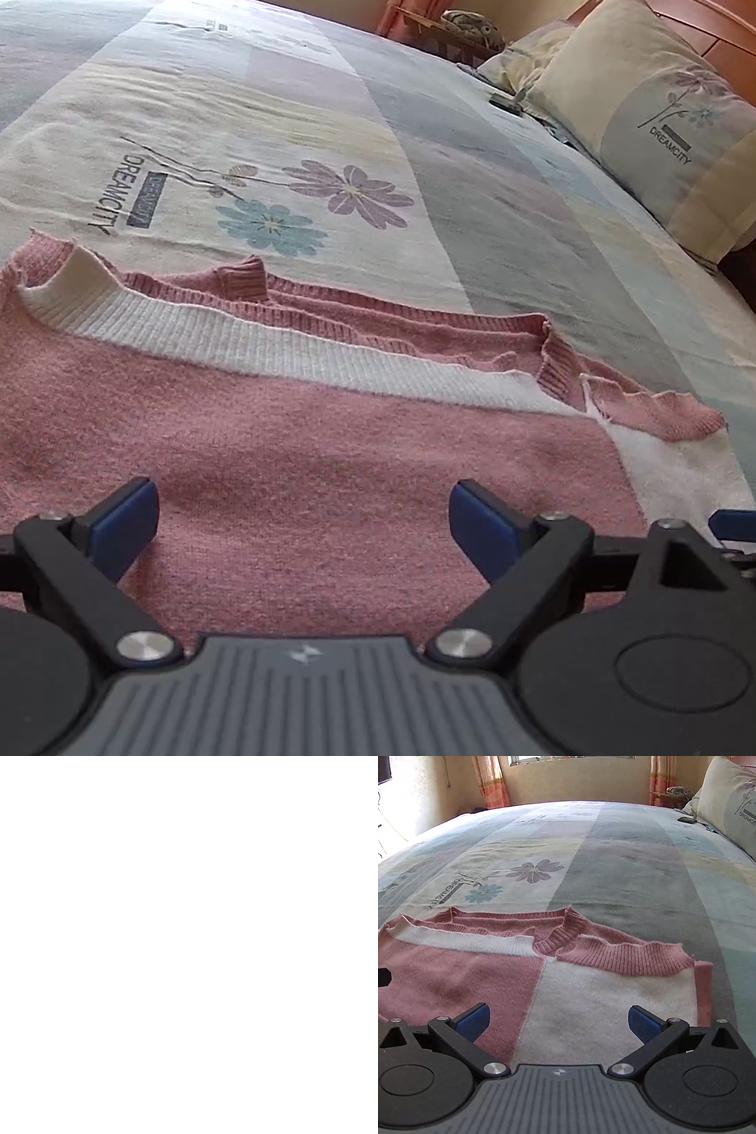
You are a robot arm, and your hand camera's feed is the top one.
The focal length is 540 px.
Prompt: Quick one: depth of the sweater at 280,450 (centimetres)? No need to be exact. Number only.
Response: 19

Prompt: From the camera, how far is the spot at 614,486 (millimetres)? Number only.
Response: 254

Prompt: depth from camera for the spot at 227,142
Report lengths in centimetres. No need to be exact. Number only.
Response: 41

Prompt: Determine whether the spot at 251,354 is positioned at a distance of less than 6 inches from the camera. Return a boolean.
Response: false

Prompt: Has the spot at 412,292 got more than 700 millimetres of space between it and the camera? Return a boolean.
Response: false

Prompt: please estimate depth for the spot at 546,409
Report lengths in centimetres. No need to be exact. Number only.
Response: 27

